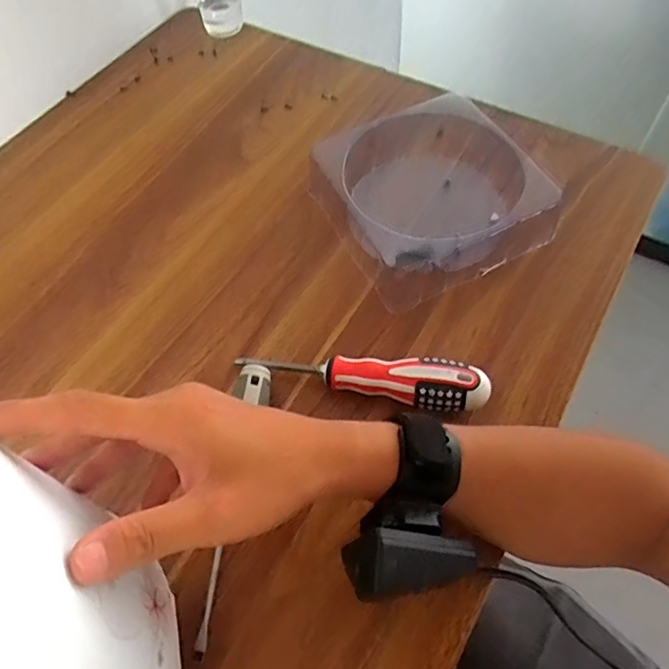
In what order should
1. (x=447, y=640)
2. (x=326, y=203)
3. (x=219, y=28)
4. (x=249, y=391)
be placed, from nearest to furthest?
(x=447, y=640), (x=249, y=391), (x=326, y=203), (x=219, y=28)

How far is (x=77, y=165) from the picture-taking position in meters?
0.54

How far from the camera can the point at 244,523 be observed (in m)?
0.23

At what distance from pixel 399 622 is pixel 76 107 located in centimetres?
60.6

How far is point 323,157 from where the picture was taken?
0.47 meters

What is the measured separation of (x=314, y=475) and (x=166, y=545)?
71 millimetres

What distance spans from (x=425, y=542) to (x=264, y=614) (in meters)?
0.12

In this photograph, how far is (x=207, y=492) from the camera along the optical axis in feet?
0.76

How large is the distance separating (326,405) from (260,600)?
0.452ft

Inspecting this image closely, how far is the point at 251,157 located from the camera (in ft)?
1.80

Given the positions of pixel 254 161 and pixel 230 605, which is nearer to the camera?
pixel 230 605

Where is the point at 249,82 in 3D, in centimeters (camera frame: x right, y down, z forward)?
(-9.8, -29.1, 61.5)

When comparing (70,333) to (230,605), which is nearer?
(230,605)

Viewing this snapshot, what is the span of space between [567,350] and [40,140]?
1.842 feet

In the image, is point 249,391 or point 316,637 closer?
point 316,637

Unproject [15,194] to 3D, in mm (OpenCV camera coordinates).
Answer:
(-317, -139, 527)

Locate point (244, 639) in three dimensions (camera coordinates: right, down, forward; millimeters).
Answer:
(-55, 187, 325)

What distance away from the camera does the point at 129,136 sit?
1.847 feet

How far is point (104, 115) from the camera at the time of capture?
0.58 meters

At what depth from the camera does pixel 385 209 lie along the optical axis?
0.51 m

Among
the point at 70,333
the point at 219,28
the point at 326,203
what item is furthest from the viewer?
the point at 219,28

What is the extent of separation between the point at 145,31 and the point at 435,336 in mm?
556

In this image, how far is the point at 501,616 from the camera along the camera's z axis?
469 millimetres
